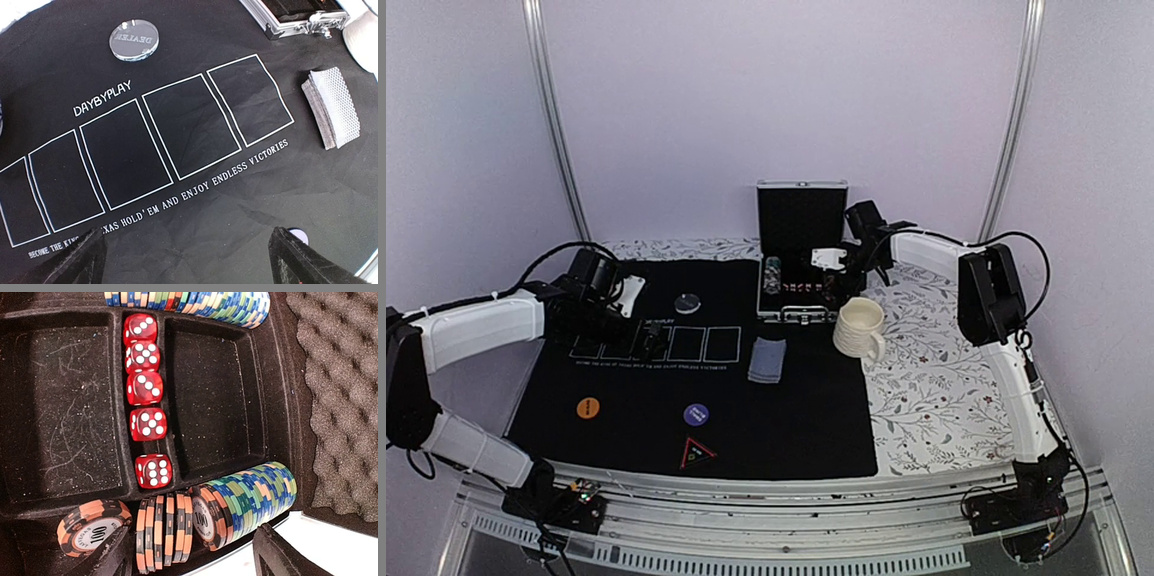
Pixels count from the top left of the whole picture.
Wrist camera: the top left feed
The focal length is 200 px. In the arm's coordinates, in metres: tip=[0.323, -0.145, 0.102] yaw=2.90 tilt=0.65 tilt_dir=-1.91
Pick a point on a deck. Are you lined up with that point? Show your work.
Deck: pixel (332, 114)
Going straight down, the gripper lands at: (180, 212)
Error right in the image ≈ 0.175 m
Error up in the image ≈ 0.099 m
Image right, in the arm's axes = (cos(yaw), sin(yaw)) = (cos(2.90), sin(2.90)) = (-0.971, 0.239)
Image up, in the arm's axes = (-sin(yaw), cos(yaw)) = (-0.239, -0.971)
Move = error right × image right + error up × image up = 0.175 × (-0.971, 0.239) + 0.099 × (-0.239, -0.971) = (-0.194, -0.054) m
Target = tip + move = (0.323, -0.145) + (-0.194, -0.054) = (0.129, -0.199) m
Length of the move = √((-0.194)² + (-0.054)²) = 0.201 m
Lined up (within 0.02 m)? 0.201 ≥ 0.02, so no
